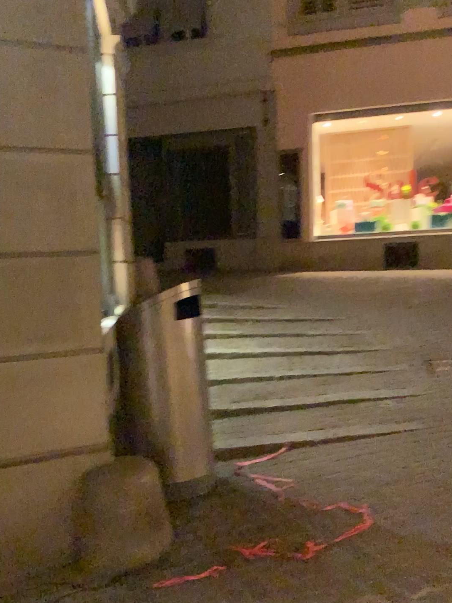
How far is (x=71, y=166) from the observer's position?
10.4ft

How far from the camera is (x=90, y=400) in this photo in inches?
128

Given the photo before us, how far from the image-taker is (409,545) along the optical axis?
117 inches

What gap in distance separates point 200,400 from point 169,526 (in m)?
0.72

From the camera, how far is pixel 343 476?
12.3 feet

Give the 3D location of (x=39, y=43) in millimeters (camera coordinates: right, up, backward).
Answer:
(-846, 1172, -3077)

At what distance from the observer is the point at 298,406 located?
4.87 m

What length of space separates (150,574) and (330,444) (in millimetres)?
1636

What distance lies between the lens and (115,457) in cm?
336

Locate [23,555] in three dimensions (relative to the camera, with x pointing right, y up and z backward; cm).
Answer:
(-95, -119, -310)

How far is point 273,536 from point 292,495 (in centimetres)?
43

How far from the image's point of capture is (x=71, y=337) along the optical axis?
10.5 feet

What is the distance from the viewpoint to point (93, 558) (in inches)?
122

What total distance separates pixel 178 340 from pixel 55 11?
168 cm

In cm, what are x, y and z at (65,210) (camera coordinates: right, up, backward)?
(-76, 43, -316)

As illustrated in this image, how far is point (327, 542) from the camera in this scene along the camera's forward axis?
3070 millimetres
